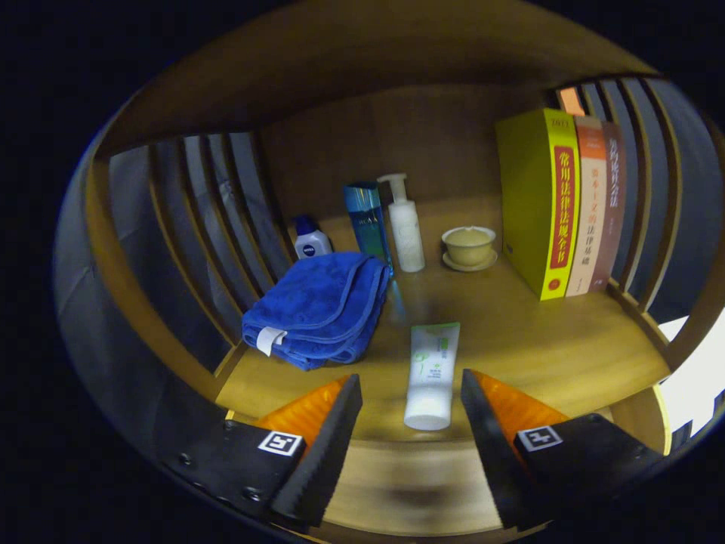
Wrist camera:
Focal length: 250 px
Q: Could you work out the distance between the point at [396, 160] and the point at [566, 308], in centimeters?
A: Best guess: 36.4 centimeters.
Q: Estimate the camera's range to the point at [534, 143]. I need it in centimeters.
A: About 19.2 centimeters from the camera.
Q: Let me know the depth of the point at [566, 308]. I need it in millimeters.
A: It's 239 millimeters away.
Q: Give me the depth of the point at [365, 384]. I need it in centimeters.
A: Close to 24.4 centimeters.
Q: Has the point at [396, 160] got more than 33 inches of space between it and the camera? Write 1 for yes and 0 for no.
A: 0
